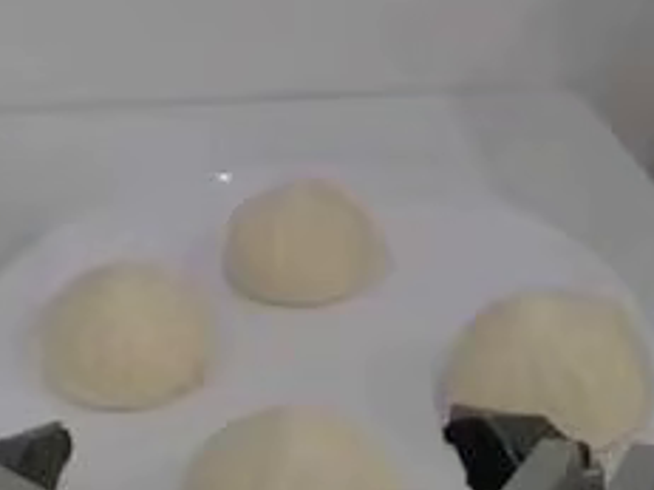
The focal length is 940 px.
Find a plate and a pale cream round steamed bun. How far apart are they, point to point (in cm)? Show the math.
Plate: pixel (352, 358), depth ~ 43.9 cm
Pale cream round steamed bun: pixel (125, 327), depth ~ 43.3 cm
Difference across the image ~ 10.7 cm
Depth difference = 43.9 - 43.3 = 0.6 cm
Distance = sqrt(difference across the image**2 + depth difference**2) = sqrt(10.7**2 + 0.6**2) = 10.7 cm
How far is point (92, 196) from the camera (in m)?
0.614
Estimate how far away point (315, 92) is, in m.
0.736
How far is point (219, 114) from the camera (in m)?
0.717
